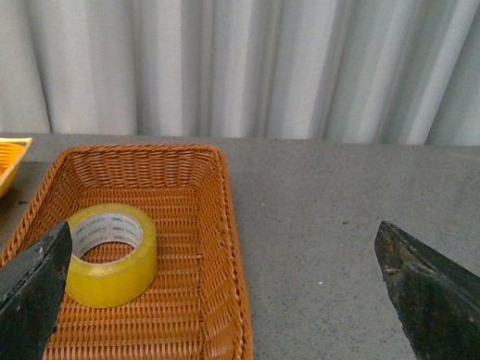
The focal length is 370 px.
Quick sanity check: is the tape @ (99, 286) closer than 10 cm to the end effector tips? No.
